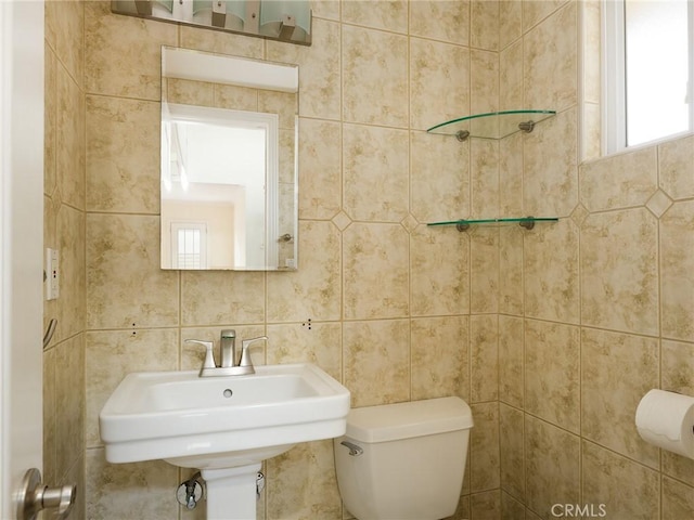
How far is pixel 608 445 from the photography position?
129cm

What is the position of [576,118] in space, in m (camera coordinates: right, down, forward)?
(0.73, -0.45, 1.41)

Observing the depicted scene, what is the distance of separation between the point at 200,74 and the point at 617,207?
1.34 m

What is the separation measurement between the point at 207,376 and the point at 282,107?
3.02ft

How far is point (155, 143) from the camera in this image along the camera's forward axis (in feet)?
4.62

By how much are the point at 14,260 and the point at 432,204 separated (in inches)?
55.8

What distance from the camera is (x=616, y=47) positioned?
4.56 ft

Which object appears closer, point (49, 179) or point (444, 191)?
point (49, 179)

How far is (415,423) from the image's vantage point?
1435 mm

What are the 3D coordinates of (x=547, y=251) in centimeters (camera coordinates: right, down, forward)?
(69, -3, 152)

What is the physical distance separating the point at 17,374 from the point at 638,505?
146cm

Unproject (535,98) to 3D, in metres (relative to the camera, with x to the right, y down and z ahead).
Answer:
(0.68, -0.58, 1.59)

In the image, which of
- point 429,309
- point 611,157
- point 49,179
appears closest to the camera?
point 49,179

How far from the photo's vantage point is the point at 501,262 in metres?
1.75

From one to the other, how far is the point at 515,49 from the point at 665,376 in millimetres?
1250

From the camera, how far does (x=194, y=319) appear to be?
1438mm

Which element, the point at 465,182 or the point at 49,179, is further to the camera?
the point at 465,182

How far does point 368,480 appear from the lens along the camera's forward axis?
1402 mm

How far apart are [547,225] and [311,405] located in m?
1.00

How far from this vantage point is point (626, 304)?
1.24m

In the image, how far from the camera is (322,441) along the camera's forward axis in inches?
61.2

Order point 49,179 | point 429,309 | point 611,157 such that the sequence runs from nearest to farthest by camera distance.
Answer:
point 49,179
point 611,157
point 429,309

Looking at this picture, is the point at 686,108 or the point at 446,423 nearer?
the point at 686,108
